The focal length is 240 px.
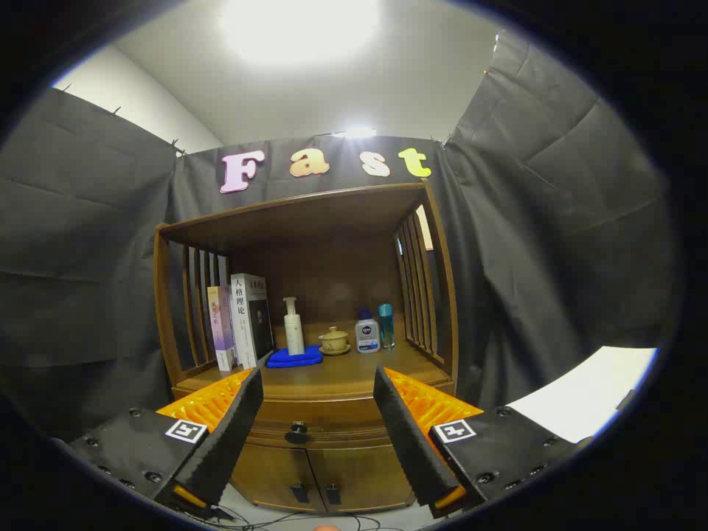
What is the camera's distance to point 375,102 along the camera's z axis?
2333 millimetres

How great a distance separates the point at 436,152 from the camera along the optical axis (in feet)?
5.291

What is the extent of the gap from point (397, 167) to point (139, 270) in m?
1.664

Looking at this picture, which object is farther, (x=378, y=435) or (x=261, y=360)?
(x=261, y=360)

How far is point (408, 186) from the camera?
1.351 ft

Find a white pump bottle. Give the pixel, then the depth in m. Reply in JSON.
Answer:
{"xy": [293, 327], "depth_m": 0.597}

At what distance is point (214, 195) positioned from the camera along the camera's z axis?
1.255 m

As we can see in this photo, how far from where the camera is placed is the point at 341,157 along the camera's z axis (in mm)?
1493

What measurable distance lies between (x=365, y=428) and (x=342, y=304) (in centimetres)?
44.1

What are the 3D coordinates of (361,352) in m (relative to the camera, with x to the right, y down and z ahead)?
(0.025, 0.263, 0.600)

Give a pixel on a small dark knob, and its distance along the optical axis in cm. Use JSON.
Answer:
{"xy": [296, 429], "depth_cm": 29.8}

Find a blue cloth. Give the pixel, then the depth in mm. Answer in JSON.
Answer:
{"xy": [286, 360], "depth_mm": 523}

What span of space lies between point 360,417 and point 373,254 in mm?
534

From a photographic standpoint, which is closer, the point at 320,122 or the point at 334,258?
the point at 334,258

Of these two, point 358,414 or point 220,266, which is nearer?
point 358,414

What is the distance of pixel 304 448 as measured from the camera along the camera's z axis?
0.970 feet

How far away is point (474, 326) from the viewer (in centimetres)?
116.5

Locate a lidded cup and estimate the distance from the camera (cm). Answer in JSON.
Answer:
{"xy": [334, 340], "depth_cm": 60.2}

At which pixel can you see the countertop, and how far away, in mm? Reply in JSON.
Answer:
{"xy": [332, 375], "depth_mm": 453}

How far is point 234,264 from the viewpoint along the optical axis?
72.7 centimetres

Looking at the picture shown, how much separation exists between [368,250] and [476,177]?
107.9 cm

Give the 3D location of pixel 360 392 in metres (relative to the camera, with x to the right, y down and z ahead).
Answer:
(0.017, 0.241, 0.351)
